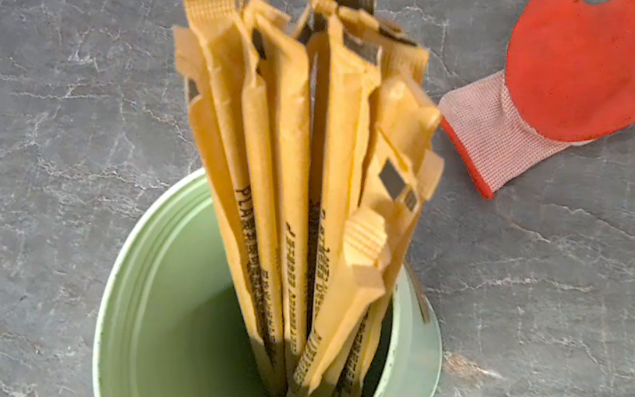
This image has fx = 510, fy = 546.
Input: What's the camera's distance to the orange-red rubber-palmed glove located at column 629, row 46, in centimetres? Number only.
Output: 29.9
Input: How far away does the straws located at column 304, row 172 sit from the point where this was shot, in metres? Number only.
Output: 0.133
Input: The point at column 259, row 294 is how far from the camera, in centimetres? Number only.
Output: 18.7
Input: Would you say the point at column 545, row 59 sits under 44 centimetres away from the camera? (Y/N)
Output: Y
